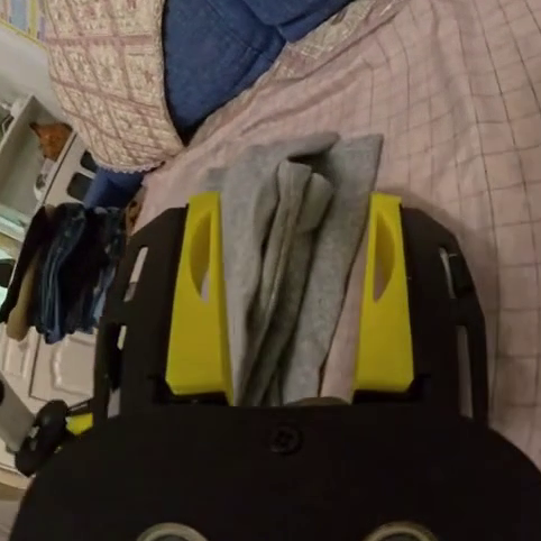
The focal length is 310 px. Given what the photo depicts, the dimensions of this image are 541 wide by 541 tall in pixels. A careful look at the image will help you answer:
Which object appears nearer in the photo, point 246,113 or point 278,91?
point 278,91

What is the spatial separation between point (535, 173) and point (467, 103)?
0.071 metres

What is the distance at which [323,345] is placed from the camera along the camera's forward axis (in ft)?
0.726

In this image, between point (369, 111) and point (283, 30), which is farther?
point (283, 30)

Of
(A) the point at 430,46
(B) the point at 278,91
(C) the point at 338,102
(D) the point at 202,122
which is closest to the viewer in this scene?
(A) the point at 430,46

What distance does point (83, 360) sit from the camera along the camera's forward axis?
1.650 metres

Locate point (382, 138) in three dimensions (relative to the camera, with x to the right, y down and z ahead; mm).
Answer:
(86, -100, 216)

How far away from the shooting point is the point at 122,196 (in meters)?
1.307

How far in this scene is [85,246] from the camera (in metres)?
0.966

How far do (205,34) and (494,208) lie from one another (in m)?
0.565

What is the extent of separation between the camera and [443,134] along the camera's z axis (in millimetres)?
170

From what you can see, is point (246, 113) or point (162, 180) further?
point (162, 180)

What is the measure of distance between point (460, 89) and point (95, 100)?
1002 mm

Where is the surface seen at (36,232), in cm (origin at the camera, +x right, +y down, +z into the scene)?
(-75.2, -7.6, 85.9)

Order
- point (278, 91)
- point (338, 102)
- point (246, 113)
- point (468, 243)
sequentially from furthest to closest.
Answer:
point (246, 113), point (278, 91), point (338, 102), point (468, 243)

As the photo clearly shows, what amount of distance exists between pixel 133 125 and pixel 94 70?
0.192 m

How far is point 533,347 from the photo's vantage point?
0.365ft

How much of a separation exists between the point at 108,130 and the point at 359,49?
89.9cm

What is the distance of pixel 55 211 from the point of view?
34.51 inches

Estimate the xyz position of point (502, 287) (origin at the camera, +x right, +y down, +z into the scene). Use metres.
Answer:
(0.112, 0.014, 0.129)

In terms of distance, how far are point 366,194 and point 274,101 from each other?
0.823 feet

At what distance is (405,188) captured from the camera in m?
0.191

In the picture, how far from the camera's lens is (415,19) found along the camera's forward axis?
0.657 feet
